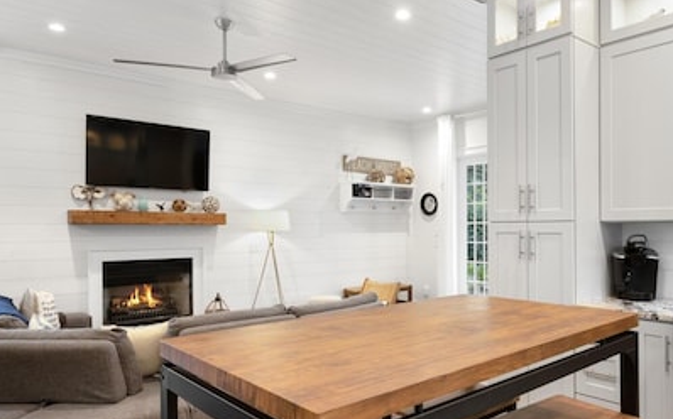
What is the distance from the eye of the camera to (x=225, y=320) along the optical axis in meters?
3.16

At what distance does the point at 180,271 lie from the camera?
5.88 meters

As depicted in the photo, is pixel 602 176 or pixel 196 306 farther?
pixel 196 306

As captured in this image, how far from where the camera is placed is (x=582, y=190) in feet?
8.94

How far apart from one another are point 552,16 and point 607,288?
1.65 metres

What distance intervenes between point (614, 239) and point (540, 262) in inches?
21.5

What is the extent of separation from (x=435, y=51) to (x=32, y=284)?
4181mm

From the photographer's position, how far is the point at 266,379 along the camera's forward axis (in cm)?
101

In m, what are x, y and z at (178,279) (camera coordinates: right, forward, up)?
(-1.67, 5.88, -0.76)

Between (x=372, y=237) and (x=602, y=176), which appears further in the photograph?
(x=372, y=237)

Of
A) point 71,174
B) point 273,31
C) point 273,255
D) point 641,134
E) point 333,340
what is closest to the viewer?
point 333,340

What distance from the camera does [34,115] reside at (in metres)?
5.20

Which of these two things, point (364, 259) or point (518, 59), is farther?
point (364, 259)

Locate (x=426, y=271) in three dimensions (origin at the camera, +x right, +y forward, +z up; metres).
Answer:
(1.30, 7.28, -0.88)

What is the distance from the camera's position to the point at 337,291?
6963 millimetres

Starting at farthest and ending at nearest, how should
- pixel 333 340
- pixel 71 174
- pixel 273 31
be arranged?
pixel 71 174, pixel 273 31, pixel 333 340

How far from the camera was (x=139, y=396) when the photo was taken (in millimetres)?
2984

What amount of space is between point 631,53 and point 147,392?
10.8 ft

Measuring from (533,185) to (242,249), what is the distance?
407 centimetres

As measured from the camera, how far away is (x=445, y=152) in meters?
7.00

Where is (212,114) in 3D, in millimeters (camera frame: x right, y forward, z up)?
(-1355, 6122, 1065)

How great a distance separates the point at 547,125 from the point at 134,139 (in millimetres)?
4248

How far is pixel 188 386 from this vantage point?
1.28 metres
